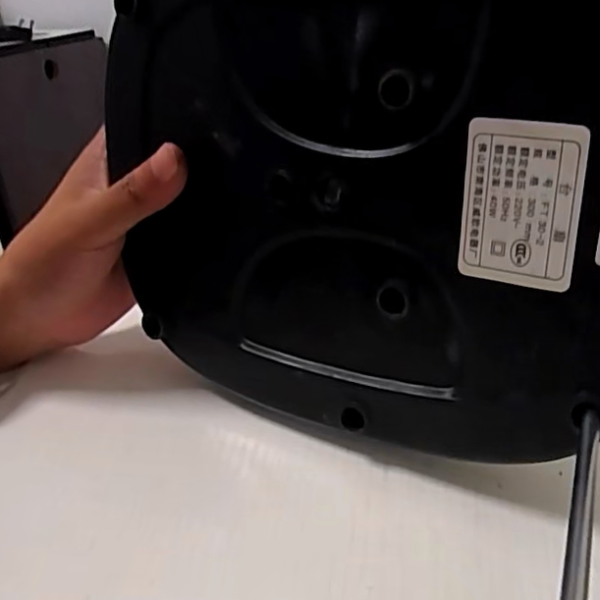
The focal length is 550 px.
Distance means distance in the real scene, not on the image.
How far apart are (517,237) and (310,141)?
0.079m

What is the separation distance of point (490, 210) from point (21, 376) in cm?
22.6

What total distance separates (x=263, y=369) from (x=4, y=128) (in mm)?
1399

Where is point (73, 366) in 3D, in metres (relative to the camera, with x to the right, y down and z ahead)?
(-0.103, 0.028, 0.296)

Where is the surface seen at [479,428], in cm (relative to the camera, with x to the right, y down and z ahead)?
(6.3, 4.3, 18.8)

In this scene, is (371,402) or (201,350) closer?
(371,402)

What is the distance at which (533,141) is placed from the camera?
0.482ft

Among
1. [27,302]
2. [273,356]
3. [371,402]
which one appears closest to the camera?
[371,402]

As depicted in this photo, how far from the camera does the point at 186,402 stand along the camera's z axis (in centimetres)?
26.4

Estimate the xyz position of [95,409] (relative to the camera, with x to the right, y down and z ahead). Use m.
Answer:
(-0.083, 0.043, 0.267)

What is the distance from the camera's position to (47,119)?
4.783 ft

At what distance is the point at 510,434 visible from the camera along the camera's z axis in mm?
182

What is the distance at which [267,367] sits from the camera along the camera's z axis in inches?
9.13

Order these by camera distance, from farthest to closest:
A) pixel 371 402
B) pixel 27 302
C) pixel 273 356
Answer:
pixel 27 302, pixel 273 356, pixel 371 402

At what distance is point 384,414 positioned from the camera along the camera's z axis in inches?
8.15

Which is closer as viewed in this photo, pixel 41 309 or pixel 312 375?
pixel 312 375

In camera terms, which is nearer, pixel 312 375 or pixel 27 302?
pixel 312 375

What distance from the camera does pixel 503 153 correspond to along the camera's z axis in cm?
15.4

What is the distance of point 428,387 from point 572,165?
3.61 inches

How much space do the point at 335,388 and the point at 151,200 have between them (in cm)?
10.1

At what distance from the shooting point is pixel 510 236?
6.31 inches

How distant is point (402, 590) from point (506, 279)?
10.0cm

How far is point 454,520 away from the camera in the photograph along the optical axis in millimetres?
197
